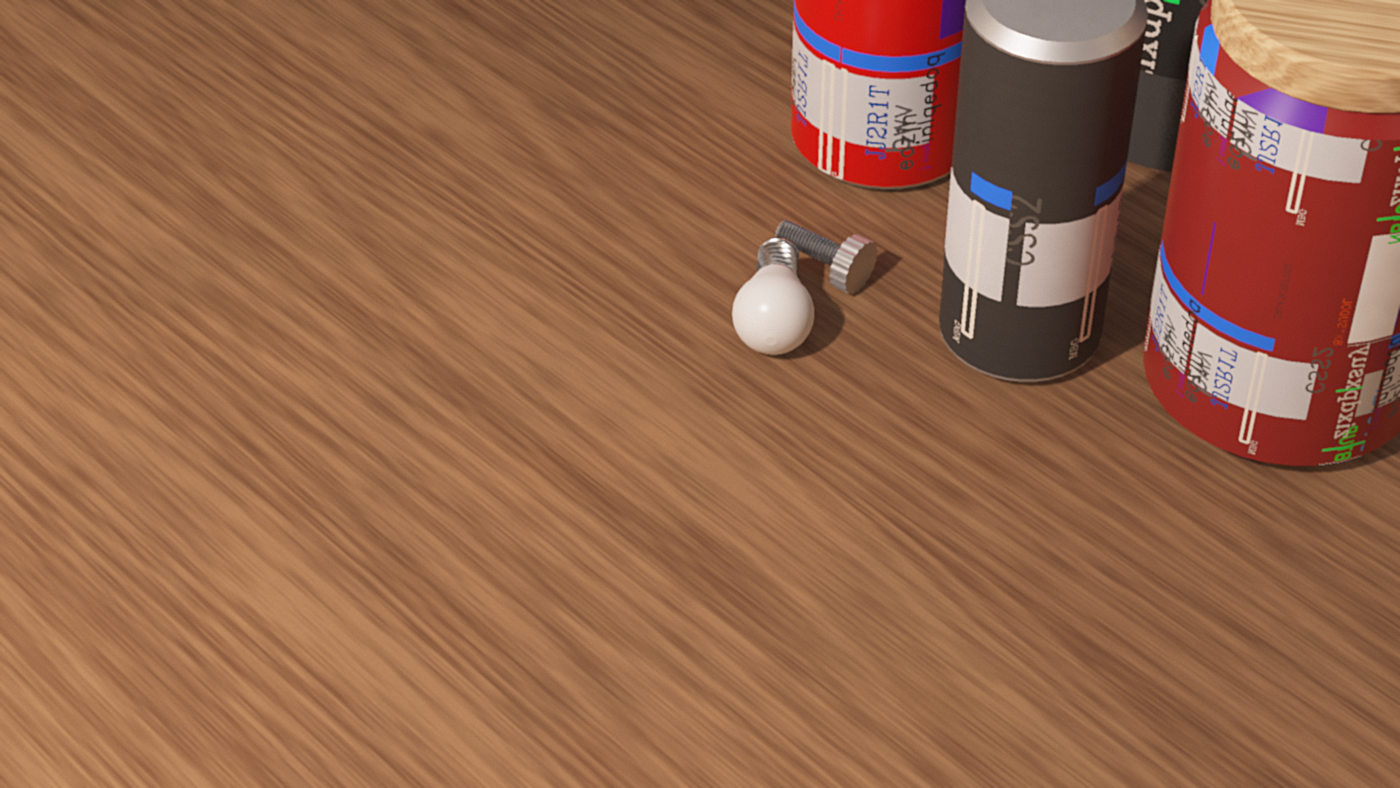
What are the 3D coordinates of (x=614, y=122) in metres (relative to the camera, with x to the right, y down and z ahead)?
(-0.031, -0.098, 0.911)

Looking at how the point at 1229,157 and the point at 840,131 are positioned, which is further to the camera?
the point at 840,131

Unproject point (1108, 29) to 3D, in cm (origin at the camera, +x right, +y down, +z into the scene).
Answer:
(11.7, -10.5, 72.4)

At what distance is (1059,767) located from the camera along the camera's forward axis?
27.59 inches

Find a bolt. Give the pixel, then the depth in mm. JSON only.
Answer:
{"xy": [841, 259], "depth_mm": 832}

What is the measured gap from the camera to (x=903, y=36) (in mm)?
832

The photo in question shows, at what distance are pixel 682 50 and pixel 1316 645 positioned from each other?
0.345 meters

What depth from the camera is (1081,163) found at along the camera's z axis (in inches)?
29.39

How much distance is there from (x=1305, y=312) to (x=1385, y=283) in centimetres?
2.4

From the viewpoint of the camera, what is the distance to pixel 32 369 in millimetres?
818

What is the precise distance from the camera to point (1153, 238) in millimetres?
863

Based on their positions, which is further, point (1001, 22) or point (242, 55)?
point (242, 55)

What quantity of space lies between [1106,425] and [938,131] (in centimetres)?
12.9

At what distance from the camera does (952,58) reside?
0.846 meters

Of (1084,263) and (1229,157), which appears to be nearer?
(1229,157)

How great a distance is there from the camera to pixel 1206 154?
72.5cm

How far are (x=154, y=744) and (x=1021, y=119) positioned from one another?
30.6 cm

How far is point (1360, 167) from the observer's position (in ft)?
2.281
